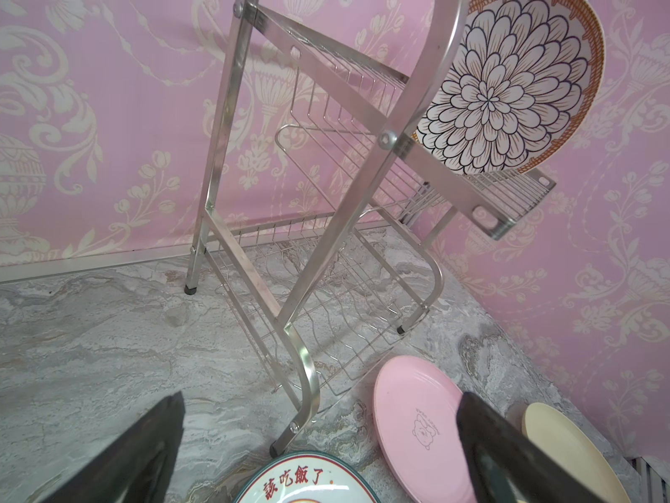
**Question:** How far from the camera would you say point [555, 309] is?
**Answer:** 72.0 cm

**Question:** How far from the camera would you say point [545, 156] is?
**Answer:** 32.4 cm

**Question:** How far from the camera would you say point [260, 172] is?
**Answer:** 46.1 cm

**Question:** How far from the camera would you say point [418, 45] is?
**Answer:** 47.0 cm

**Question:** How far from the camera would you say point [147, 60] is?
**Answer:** 27.3 cm

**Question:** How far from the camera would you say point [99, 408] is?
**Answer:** 27.1 cm

